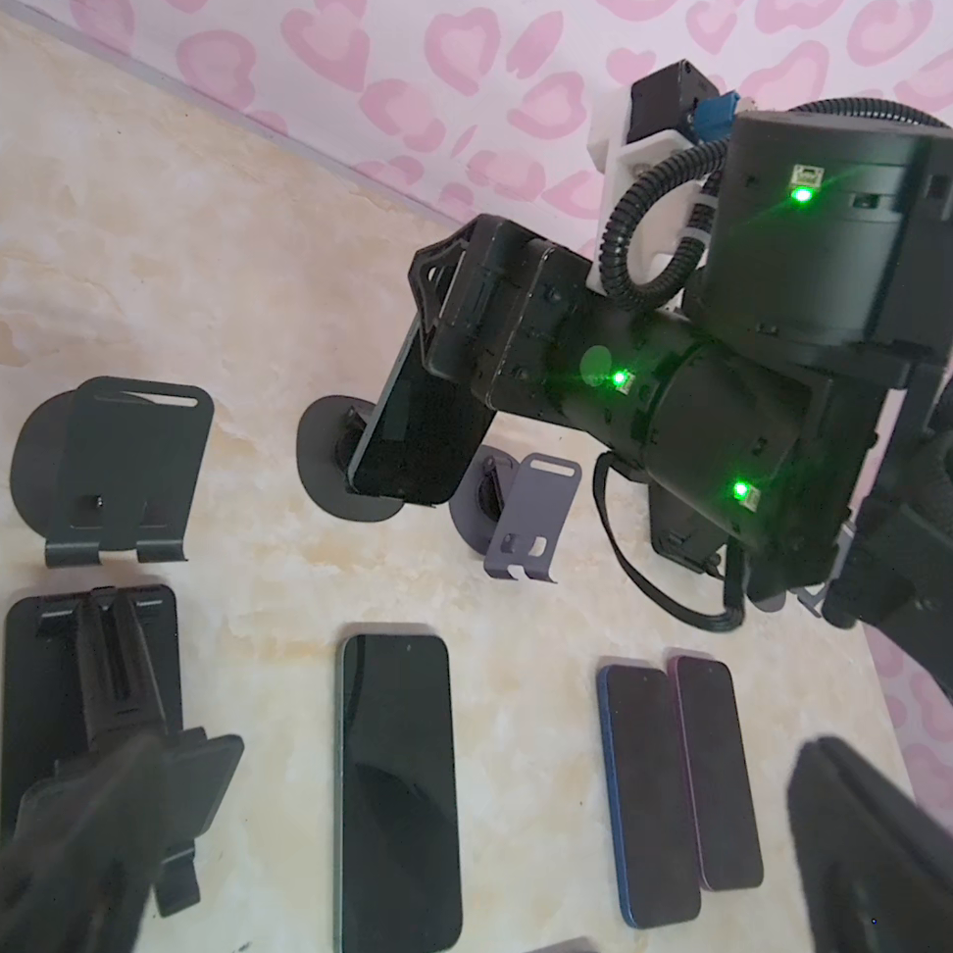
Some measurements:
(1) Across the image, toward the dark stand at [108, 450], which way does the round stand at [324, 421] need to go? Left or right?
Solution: left
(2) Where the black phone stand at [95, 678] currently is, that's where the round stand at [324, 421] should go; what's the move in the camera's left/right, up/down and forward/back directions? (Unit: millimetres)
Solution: left by 50mm, down by 90mm and back by 172mm
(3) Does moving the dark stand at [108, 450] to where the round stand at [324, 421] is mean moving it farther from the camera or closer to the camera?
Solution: farther
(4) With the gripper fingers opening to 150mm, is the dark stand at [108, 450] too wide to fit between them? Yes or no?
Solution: no
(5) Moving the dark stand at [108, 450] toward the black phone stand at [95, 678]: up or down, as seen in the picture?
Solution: down
